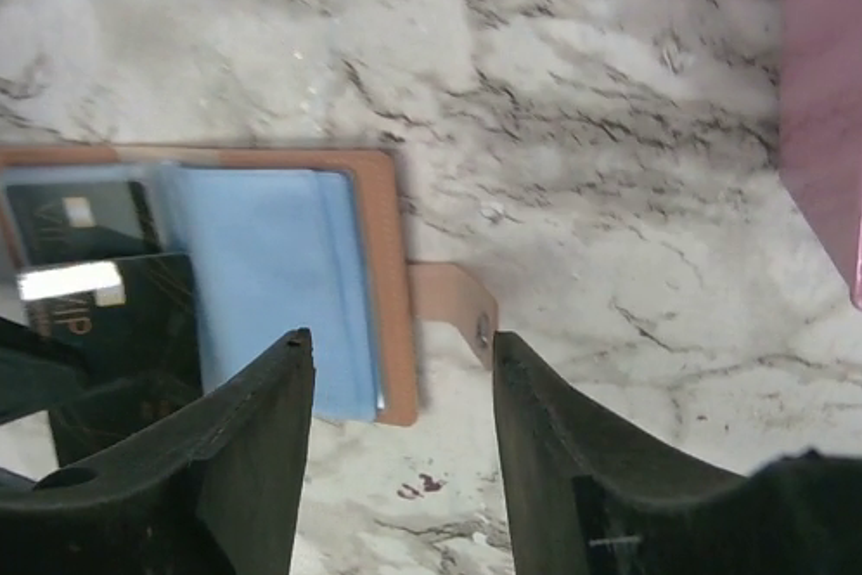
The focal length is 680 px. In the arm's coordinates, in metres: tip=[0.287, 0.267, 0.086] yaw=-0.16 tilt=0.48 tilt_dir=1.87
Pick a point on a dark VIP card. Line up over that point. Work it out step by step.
Dark VIP card: pixel (101, 219)
Where the gripper would land: (464, 217)
Offset right in the image ≈ -0.125 m
Offset up in the image ≈ -0.004 m
Image right, in the arm's axes = (cos(yaw), sin(yaw)) = (cos(-0.16), sin(-0.16)) = (0.987, -0.159)
Image up, in the arm's axes = (-sin(yaw), cos(yaw)) = (0.159, 0.987)
Move = offset right · image right + offset up · image up = -0.125 · (0.987, -0.159) + (-0.004) · (0.159, 0.987) = (-0.124, 0.016) m
New position = tip + move = (0.287, 0.267) + (-0.124, 0.016) = (0.163, 0.283) m
Distance to move = √((-0.124)² + 0.016²) = 0.125 m
Already lined up (within 0.02 m)? 0.125 ≥ 0.02, so no
